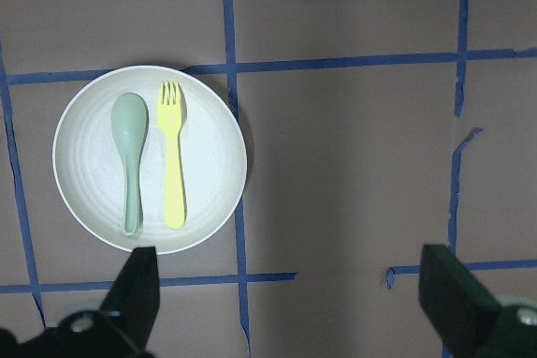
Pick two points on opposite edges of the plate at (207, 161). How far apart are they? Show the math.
Physical size ≈ 20.3 cm
Edges: (52, 160), (246, 160)
Size in the image = 246 - 52 = 194 px
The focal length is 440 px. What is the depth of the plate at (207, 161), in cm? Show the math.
Distance = focal length * physical size / size in the image = 440 * 20.3 / 194 = 46.0 cm
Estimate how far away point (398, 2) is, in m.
0.44
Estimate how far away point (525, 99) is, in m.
0.46
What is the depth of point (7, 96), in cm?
46.0
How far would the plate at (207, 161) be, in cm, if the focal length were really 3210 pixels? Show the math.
Distance = focal length * physical size / size in the image = 3210 * 20.3 / 194 = 335.9 cm
